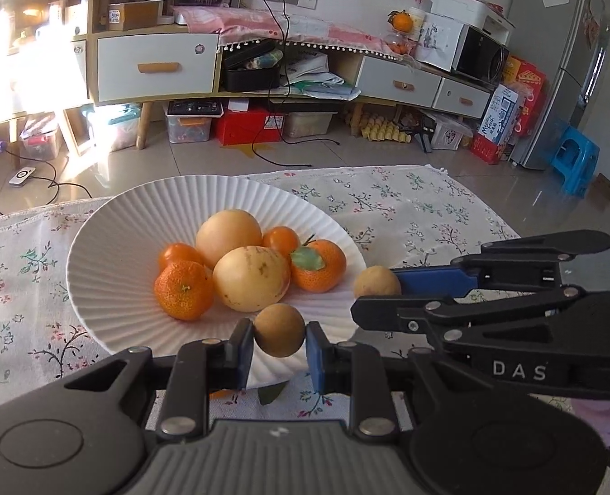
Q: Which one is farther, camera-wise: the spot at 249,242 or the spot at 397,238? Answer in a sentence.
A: The spot at 397,238 lies farther out.
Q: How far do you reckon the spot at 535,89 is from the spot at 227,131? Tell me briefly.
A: Approximately 1.705 m.
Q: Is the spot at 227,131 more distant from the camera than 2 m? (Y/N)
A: N.
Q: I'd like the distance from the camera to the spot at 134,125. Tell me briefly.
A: Roughly 0.950 m.
